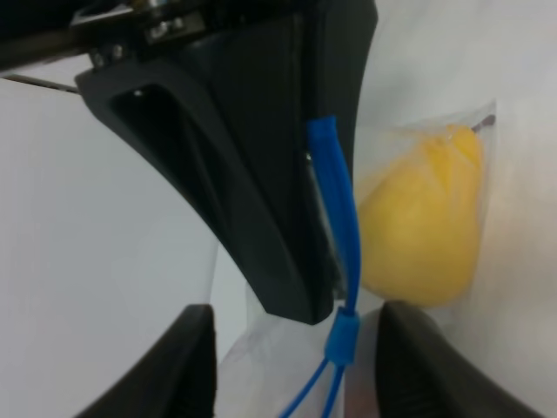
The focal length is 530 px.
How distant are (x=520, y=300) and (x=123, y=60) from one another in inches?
8.73

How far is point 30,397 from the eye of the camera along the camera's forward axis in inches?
17.32

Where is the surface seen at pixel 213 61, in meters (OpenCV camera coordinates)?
(-0.011, -0.025, 0.092)

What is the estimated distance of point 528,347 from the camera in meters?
0.248

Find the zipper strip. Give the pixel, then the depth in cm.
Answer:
(345, 252), 12.0 cm

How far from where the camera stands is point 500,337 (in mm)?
260

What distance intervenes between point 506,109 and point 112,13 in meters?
0.223

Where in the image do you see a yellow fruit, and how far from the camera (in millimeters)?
(426, 226), 225 millimeters

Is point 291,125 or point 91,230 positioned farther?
point 91,230

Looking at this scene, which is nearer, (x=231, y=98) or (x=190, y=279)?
(x=231, y=98)

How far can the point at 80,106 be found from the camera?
17.69 inches

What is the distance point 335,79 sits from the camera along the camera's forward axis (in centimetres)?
11.1

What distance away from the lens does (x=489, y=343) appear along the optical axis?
26.4 centimetres

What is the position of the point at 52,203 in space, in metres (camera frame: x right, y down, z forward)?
(-0.186, -0.002, 0.440)

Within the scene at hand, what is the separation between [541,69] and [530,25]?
24mm

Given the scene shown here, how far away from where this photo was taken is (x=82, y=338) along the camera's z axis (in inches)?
18.01

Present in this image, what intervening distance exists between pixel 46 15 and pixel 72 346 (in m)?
0.413

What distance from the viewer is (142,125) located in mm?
120

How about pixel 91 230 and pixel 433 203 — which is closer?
pixel 433 203
